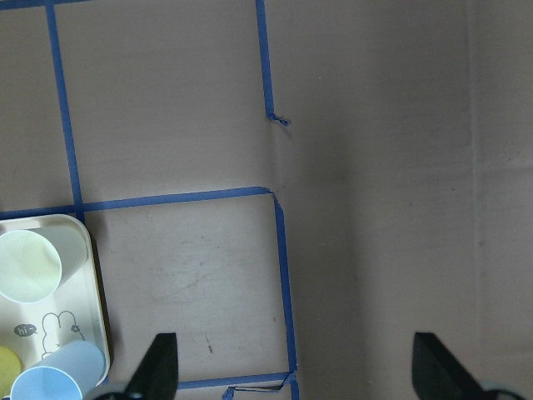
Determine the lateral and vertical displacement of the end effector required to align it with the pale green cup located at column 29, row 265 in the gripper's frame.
30.1 cm to the left / 5.3 cm down
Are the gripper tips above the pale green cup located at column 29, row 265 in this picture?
no
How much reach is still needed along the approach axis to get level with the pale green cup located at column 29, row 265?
approximately 29.5 cm
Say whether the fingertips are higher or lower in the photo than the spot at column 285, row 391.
higher
